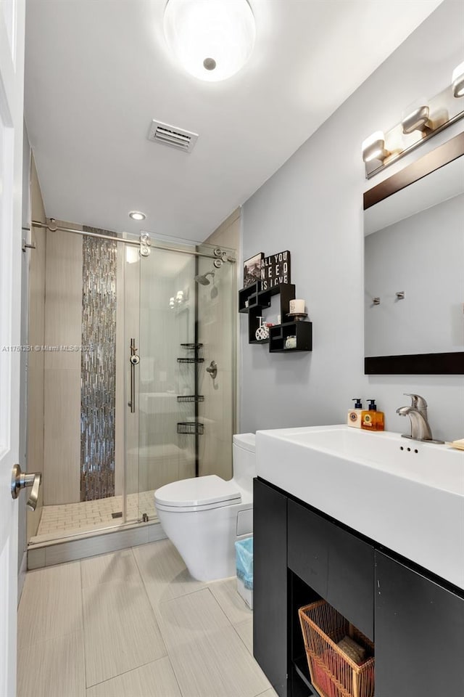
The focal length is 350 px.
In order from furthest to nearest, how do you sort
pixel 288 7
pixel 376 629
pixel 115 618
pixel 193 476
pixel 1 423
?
pixel 193 476 > pixel 115 618 > pixel 288 7 > pixel 376 629 > pixel 1 423

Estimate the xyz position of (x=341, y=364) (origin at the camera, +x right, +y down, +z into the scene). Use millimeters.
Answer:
(531, 79, 1671)

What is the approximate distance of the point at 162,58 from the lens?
1.45 metres

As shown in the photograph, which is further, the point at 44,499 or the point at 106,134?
the point at 44,499

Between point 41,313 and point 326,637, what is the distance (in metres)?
2.71

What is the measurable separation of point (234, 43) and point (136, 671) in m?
2.38

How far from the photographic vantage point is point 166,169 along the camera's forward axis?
2.21 metres

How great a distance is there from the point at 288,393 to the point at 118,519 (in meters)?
1.57

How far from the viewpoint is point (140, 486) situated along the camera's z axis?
2.45m

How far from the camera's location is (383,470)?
81 centimetres

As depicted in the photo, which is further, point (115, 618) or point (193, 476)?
point (193, 476)

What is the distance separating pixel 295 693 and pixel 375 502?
904 mm

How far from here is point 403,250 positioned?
138cm

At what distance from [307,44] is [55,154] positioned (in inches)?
59.5

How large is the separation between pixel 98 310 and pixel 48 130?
1.51m

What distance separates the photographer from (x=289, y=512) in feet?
3.75

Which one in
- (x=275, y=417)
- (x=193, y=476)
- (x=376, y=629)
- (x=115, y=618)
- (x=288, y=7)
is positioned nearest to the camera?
(x=376, y=629)

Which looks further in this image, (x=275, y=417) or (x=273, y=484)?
(x=275, y=417)

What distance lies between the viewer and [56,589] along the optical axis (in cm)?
185

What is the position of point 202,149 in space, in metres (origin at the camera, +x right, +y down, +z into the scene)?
(-0.17, -1.16, 2.02)

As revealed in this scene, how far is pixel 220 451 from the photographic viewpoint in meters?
2.69

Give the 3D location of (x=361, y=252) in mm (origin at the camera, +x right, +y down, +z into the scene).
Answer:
(589, -437, 1572)

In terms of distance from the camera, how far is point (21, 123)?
79cm
